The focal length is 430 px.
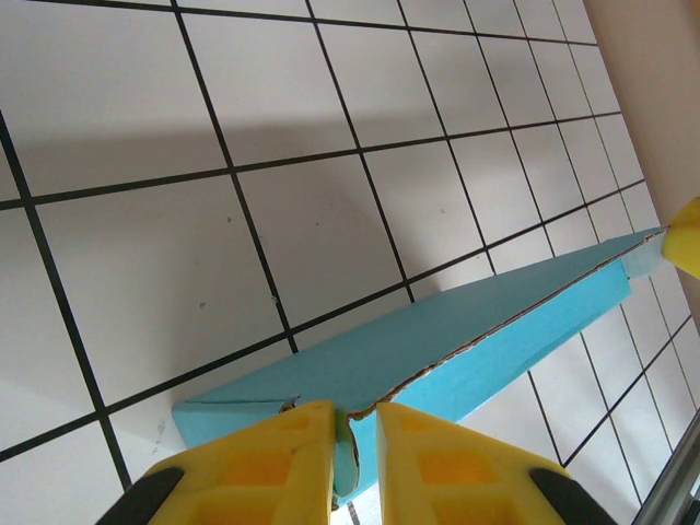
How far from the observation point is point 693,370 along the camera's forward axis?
1.862 ft

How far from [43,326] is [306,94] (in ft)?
0.677

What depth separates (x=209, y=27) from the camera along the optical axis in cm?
26.0

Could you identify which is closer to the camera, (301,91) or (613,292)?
(613,292)

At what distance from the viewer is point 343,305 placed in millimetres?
276

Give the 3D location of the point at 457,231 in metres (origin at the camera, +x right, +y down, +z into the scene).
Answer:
(0.089, -0.027, 0.353)

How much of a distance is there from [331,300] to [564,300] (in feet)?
0.482

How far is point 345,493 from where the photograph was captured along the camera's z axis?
9.2 cm

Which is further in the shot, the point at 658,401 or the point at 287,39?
the point at 658,401

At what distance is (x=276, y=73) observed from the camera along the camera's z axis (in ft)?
0.925

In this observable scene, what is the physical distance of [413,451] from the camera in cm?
6.9

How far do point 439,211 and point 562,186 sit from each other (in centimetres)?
20.5

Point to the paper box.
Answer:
[481, 328]

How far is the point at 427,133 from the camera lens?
0.355m

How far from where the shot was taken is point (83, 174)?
0.678 ft

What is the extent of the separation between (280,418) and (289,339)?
0.562 feet

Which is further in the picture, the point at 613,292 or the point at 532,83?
the point at 532,83

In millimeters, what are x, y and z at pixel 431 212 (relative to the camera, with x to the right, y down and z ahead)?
(65, -41, 339)
